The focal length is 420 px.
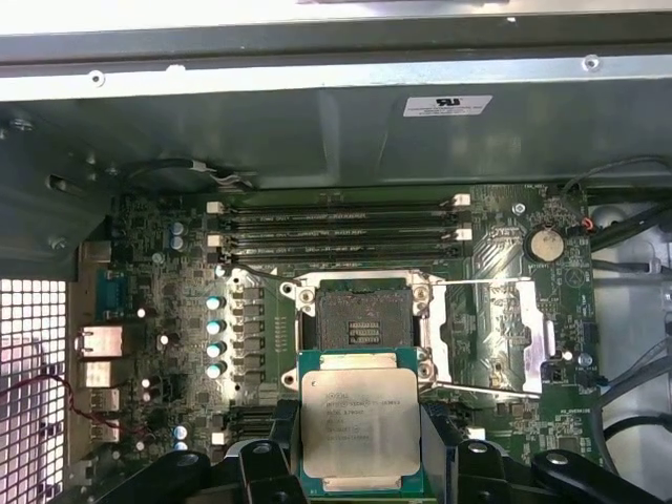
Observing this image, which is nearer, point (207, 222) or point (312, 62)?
point (312, 62)

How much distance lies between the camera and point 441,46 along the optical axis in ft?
0.377

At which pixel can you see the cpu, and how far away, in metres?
[359,421], 0.153 metres

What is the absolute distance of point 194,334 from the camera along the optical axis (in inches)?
10.19

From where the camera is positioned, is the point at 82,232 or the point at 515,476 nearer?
the point at 515,476

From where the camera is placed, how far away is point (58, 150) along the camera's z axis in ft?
0.575

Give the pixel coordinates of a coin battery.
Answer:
(543,245)

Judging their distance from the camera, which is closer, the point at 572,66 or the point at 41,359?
the point at 572,66

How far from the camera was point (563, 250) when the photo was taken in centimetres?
25.7

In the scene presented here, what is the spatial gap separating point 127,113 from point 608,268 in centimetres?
28.7

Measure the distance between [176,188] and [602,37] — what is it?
0.222 m

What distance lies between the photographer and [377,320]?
0.255 metres

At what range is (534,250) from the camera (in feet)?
0.829

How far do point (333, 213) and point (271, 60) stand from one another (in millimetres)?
149

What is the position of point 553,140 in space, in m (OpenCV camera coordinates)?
(0.102, -0.054, 0.191)

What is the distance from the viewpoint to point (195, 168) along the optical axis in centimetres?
22.1

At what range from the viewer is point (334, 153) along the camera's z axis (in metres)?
0.203

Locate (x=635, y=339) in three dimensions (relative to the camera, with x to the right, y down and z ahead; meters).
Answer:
(0.195, 0.054, 0.267)

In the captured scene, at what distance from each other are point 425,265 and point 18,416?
224mm

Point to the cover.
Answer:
(536,348)
